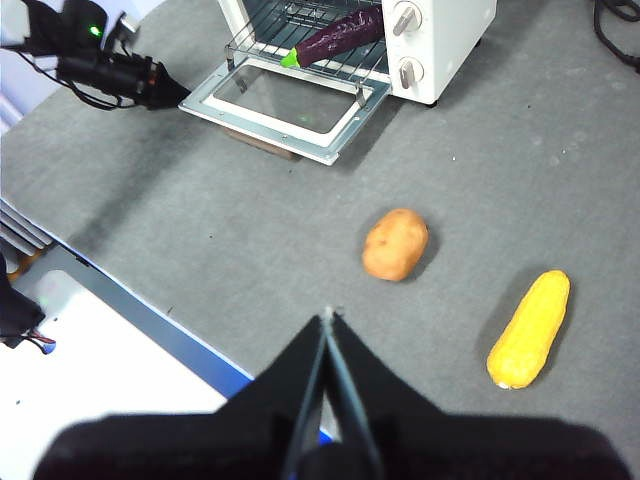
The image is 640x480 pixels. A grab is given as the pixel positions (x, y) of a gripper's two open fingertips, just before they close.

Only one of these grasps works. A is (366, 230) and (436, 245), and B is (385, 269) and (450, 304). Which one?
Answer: A

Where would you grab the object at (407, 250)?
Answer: [[363, 238], [431, 258]]

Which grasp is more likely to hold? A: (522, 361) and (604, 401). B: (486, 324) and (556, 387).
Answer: B

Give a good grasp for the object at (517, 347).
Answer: [[501, 315], [563, 349]]

